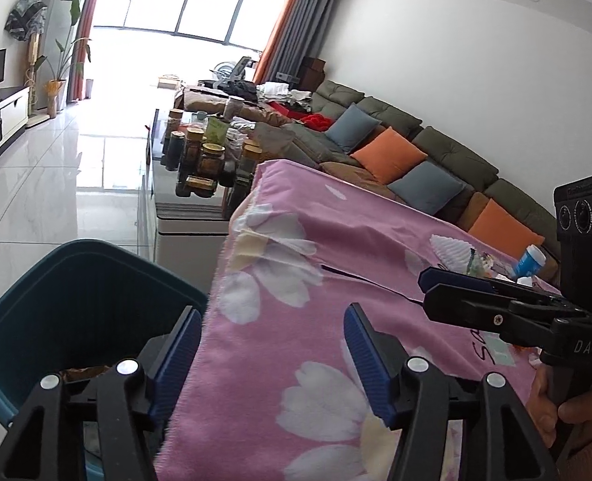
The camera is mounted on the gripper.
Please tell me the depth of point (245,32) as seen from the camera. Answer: 3.82 meters
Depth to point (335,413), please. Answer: 0.14 meters
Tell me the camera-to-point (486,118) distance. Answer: 1.61 meters
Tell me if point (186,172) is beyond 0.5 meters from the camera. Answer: yes
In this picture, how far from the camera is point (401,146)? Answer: 1.87 meters
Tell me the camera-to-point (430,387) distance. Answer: 0.07 meters
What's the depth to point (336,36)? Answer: 3.00 meters
